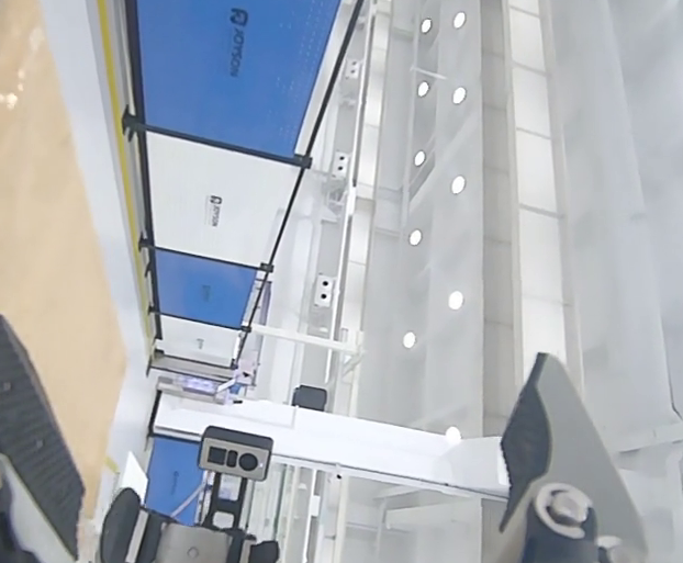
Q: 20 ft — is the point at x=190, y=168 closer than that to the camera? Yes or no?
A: Yes.
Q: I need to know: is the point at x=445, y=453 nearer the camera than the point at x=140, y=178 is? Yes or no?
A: No.
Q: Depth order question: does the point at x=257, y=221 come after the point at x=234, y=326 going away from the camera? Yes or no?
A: No.
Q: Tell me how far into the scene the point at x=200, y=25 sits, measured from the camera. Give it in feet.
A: 8.1 ft.
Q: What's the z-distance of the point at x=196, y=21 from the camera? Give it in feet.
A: 8.1 ft.
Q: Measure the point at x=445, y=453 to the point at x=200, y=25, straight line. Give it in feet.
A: 17.2 ft.
